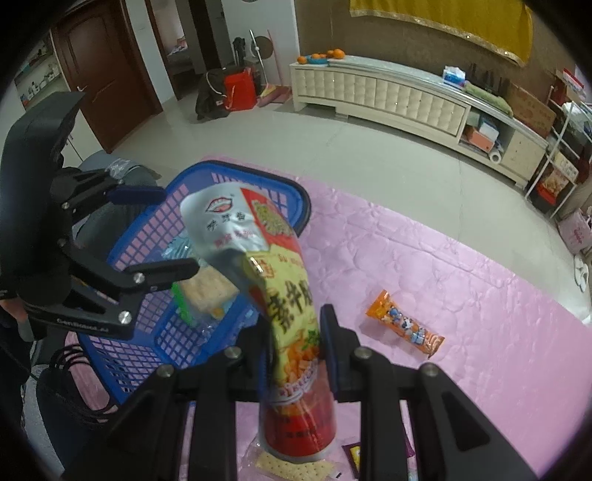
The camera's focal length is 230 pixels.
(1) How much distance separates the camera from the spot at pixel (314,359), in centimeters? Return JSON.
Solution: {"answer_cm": 9.1}
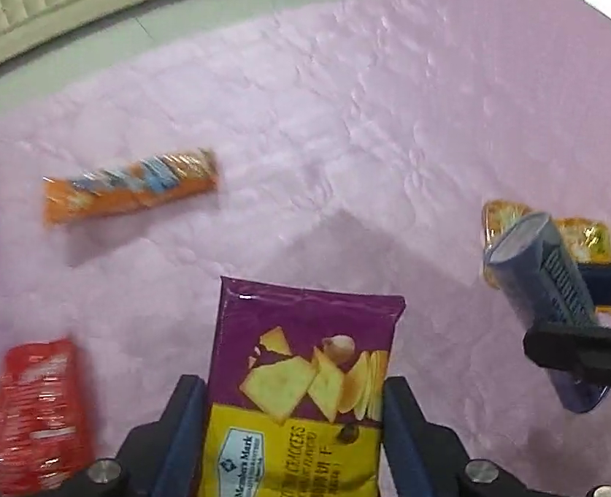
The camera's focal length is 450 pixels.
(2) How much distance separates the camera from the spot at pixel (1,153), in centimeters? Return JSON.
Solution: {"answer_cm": 28.5}
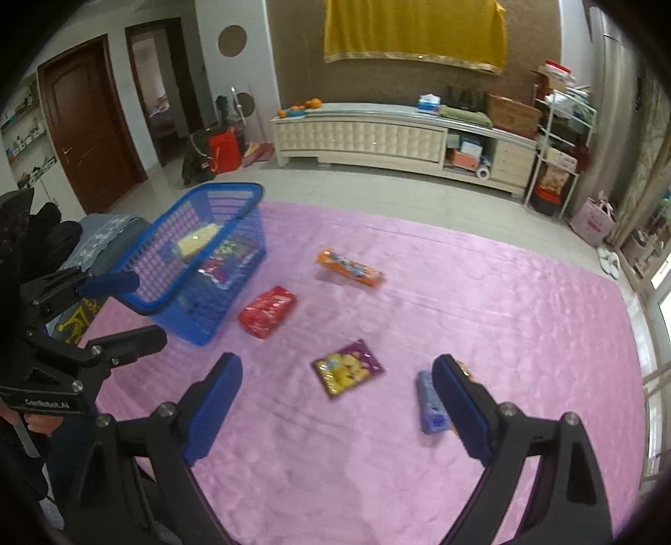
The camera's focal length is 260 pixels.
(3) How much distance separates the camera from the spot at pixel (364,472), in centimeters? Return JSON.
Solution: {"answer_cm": 22.1}
